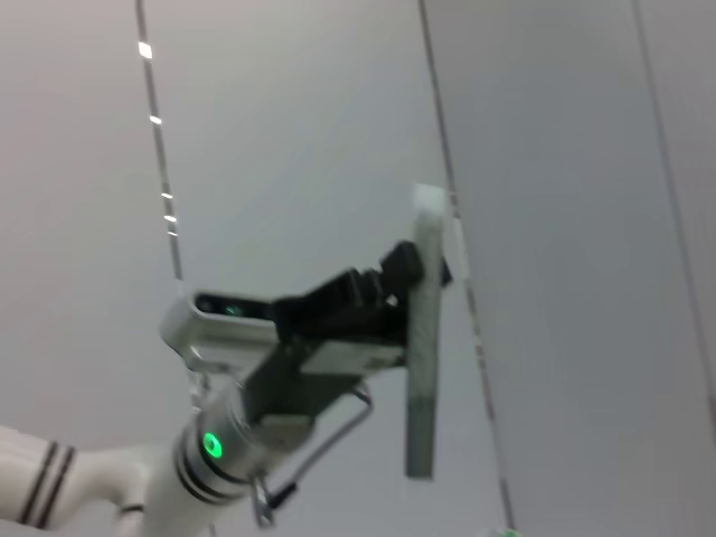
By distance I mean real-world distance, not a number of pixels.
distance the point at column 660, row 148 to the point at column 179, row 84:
59.0 centimetres.
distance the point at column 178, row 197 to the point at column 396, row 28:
40.2 centimetres.
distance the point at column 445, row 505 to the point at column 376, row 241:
38.1 centimetres.
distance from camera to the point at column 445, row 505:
94.8 centimetres.
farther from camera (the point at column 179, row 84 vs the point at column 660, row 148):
The point at column 179, row 84.
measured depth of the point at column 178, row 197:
87.6 centimetres.
